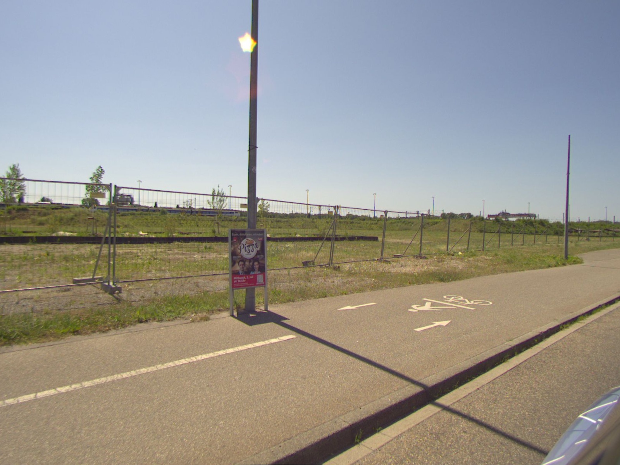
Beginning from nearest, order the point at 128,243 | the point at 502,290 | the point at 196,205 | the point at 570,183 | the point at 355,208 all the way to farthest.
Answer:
1. the point at 196,205
2. the point at 502,290
3. the point at 355,208
4. the point at 570,183
5. the point at 128,243

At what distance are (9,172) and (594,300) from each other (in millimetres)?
38944

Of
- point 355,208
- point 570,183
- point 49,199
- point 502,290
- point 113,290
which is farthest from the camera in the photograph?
point 570,183

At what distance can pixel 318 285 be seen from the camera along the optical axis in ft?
28.6

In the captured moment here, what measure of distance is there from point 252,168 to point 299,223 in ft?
17.7

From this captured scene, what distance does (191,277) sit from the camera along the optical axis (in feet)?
30.8

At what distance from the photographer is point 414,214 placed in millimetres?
17606

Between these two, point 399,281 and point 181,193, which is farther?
point 399,281

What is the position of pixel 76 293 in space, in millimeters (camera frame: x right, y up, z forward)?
(-4373, -1111, 6937)

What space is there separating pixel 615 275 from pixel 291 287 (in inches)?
455

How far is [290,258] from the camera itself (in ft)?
54.0

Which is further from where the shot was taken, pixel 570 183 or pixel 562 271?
pixel 570 183

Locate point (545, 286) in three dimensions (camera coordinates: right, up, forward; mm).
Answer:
(5874, -1292, 10102)

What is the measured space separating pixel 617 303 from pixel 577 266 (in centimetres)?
878

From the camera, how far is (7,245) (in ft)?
75.1

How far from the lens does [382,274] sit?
11141 mm

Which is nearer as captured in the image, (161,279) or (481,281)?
(161,279)

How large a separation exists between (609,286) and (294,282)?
8.06m

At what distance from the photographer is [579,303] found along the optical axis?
792 cm

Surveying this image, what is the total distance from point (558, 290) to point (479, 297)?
285 cm

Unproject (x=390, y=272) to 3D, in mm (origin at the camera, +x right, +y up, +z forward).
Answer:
(2374, -1137, 11659)

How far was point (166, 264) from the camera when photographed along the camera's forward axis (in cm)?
1391

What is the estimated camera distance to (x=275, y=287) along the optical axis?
26.3ft
